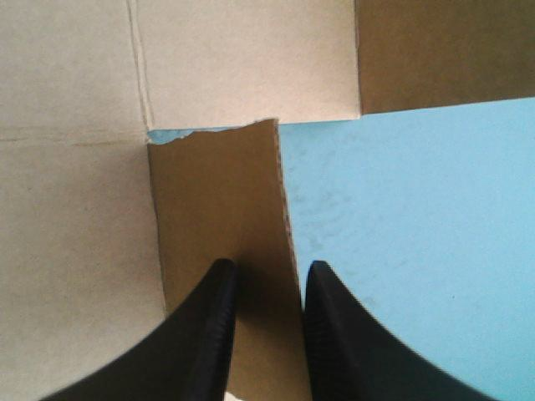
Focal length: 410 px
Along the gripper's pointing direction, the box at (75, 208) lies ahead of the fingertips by 4 centimeters.
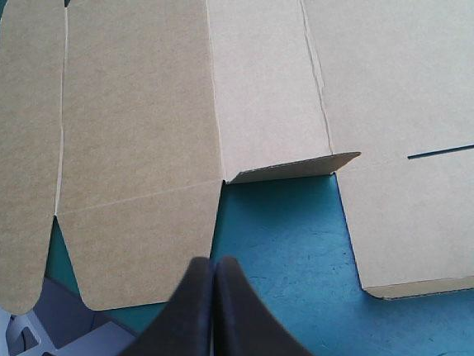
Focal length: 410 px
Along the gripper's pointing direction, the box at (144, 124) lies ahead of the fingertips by 31 centimeters.
